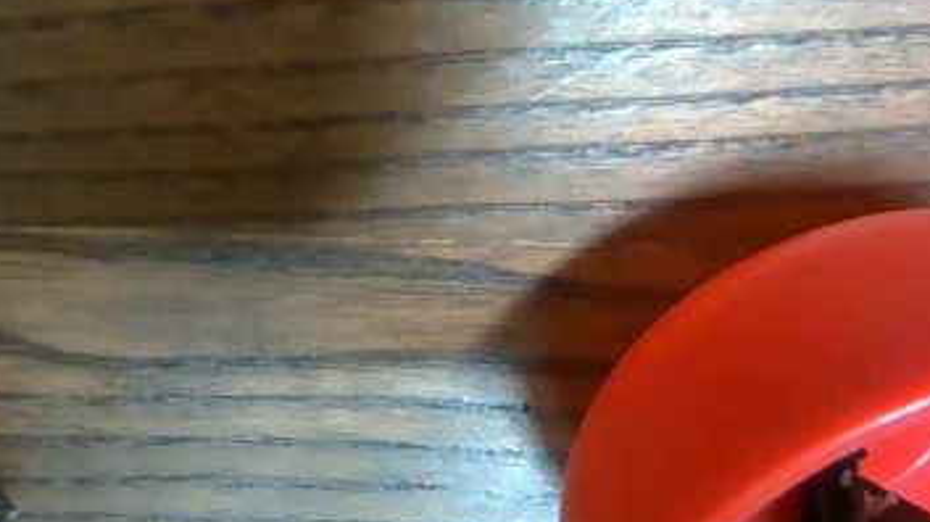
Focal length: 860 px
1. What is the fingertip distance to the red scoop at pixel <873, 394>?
Approximately 5.1 centimetres.
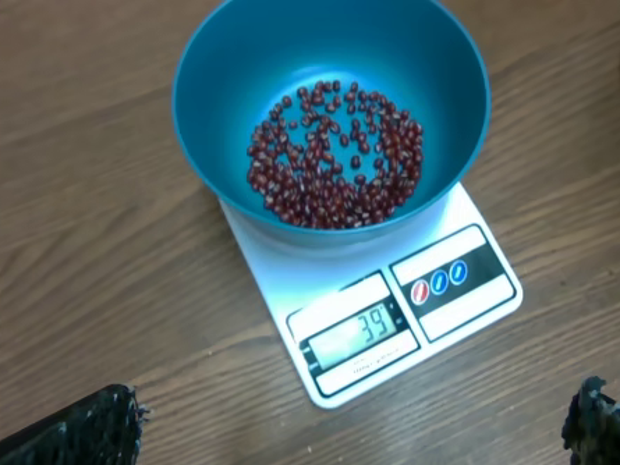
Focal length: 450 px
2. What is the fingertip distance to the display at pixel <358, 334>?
Approximately 18.7 centimetres.
